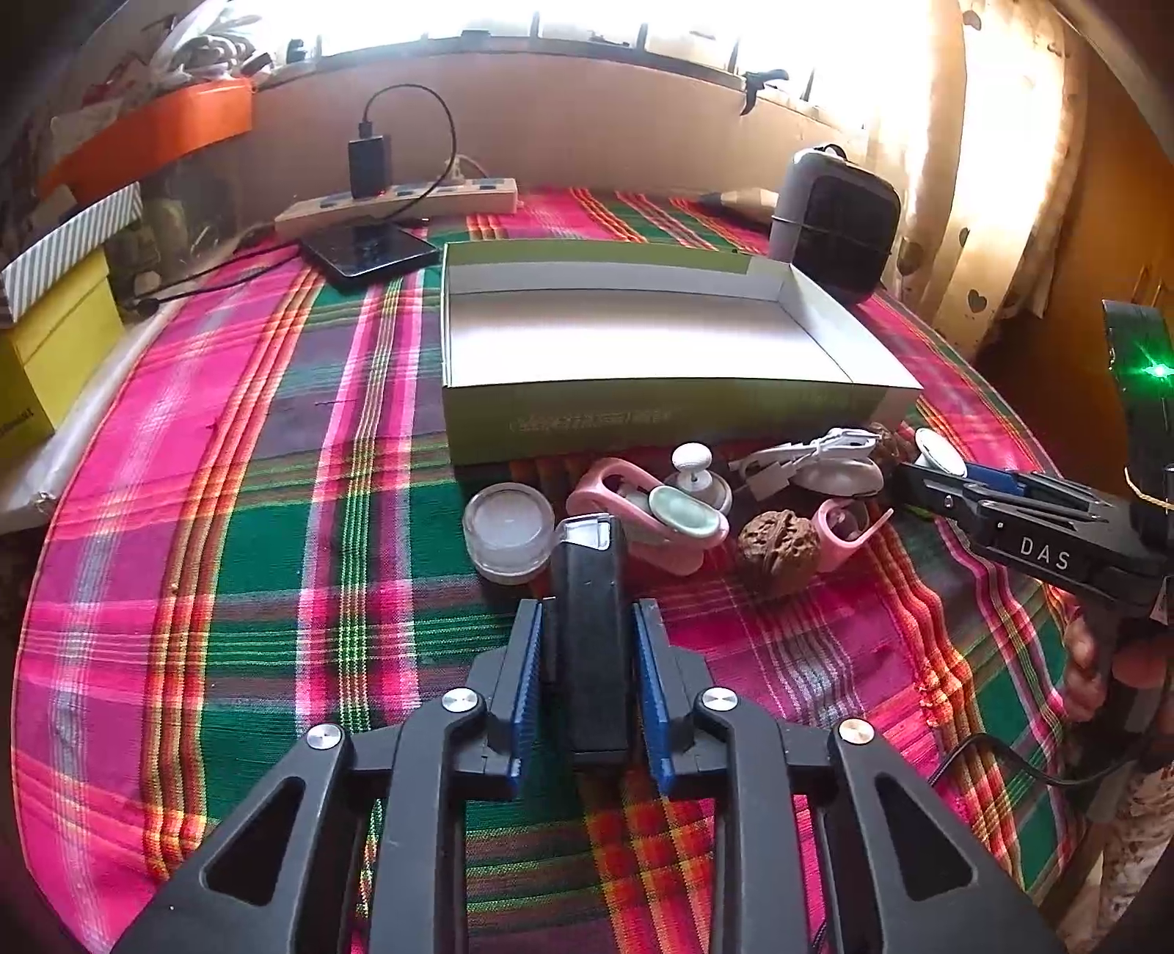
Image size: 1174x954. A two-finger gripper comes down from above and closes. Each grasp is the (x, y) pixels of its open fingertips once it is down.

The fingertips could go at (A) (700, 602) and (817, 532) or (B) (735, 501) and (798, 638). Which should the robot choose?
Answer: B

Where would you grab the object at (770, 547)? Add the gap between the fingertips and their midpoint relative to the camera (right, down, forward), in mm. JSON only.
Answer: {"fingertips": [[751, 506], [784, 633]], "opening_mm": 51, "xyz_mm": [61, 22, 144]}

